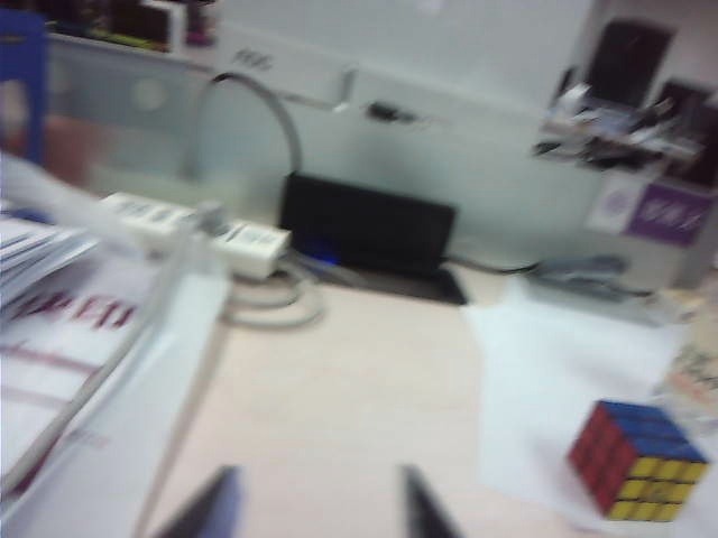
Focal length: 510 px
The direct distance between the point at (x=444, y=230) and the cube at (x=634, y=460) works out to 15.5in.
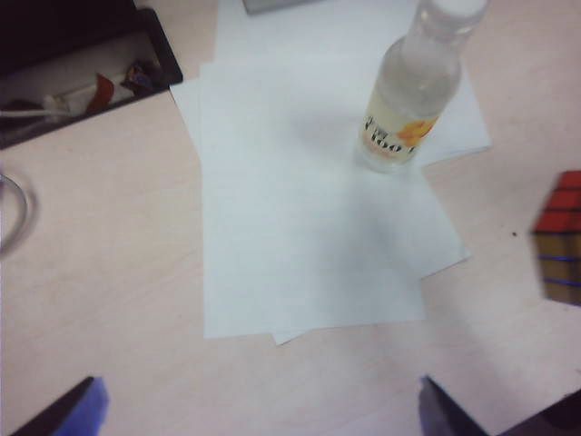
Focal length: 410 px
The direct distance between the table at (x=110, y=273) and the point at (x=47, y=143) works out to 6.3in.
